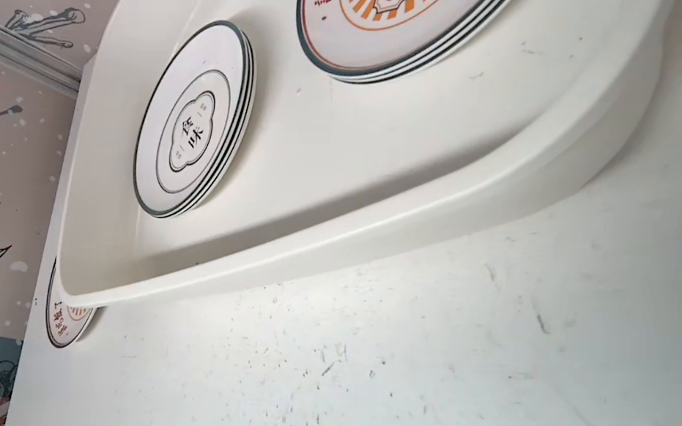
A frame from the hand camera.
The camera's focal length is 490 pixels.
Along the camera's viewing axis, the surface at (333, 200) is 0.336 meters out.
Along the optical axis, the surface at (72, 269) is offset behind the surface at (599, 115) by 0.241 meters.
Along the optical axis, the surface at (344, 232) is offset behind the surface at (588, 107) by 0.041 meters.
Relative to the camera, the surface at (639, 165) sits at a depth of 0.236 meters.
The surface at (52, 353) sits 0.577 meters from the camera.
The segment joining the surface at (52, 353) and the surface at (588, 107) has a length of 0.641 meters.
